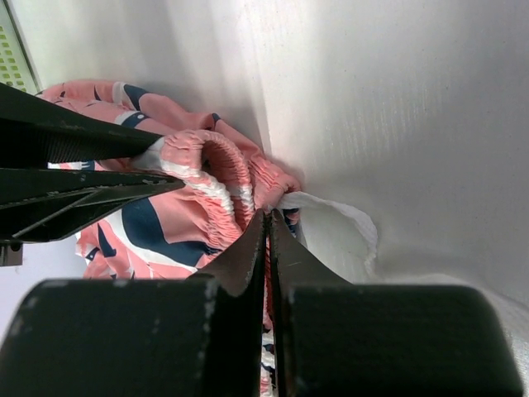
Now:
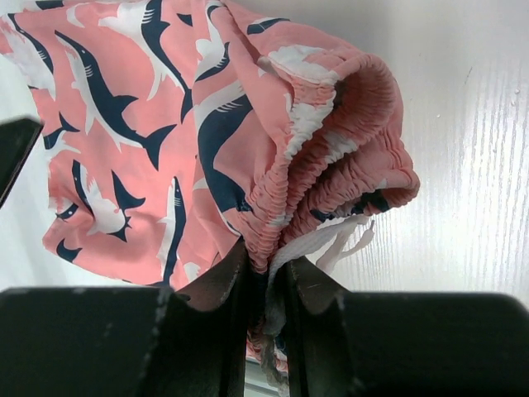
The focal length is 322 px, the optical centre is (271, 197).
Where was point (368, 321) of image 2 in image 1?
on the gripper
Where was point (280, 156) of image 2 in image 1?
moved
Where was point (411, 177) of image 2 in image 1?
moved
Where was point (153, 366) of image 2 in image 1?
on the gripper
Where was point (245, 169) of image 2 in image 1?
moved
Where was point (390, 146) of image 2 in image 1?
moved
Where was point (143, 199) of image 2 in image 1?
hidden
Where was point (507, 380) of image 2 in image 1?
on the gripper
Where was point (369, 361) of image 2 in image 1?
on the gripper
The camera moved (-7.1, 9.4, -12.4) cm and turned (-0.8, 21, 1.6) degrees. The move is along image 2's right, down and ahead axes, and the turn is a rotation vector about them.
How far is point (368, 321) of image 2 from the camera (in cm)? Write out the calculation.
Same point in image 1: it moves with the camera, so can't triangulate
Estimated depth ≈ 3.6 cm
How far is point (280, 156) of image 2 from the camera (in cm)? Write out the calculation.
Same point in image 1: it moved, so can't triangulate
Estimated depth ≈ 11.9 cm
